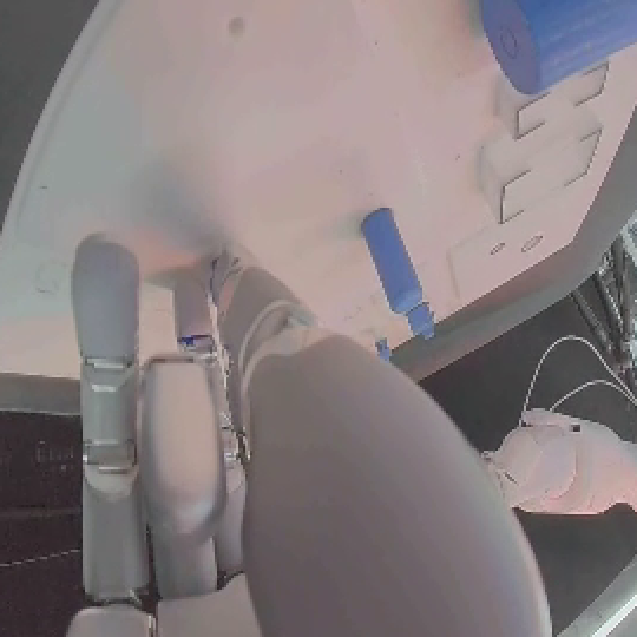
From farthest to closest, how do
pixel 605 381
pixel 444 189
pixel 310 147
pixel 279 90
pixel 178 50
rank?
pixel 605 381, pixel 444 189, pixel 310 147, pixel 279 90, pixel 178 50

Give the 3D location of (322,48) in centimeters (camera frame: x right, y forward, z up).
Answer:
(0.1, 9.0, 7.0)

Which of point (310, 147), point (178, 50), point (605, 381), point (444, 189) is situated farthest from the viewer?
point (605, 381)

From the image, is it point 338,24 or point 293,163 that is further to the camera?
point 293,163

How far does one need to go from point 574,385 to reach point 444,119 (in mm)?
794

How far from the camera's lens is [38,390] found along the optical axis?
179 millimetres

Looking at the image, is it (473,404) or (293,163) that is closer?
(293,163)

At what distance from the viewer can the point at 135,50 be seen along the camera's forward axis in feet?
0.228

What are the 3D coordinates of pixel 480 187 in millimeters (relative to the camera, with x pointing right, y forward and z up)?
(98, 177, 67)

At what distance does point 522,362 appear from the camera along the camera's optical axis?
70.0 cm

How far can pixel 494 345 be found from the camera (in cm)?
73.6

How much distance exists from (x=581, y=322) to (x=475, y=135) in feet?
2.558

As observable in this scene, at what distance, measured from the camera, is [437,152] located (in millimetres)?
144

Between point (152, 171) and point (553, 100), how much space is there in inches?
6.89

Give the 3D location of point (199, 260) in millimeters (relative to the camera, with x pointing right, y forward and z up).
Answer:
(-58, 149, 23)

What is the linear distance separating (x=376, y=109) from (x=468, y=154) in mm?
66

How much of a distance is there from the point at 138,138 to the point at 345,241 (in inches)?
4.63

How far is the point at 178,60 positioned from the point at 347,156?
75 millimetres

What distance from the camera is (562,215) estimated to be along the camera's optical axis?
24.6cm

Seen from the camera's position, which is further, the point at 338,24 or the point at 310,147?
the point at 310,147

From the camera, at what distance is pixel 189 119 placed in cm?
9.3

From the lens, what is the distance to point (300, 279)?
7.74 inches

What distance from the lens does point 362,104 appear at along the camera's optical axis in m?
0.112
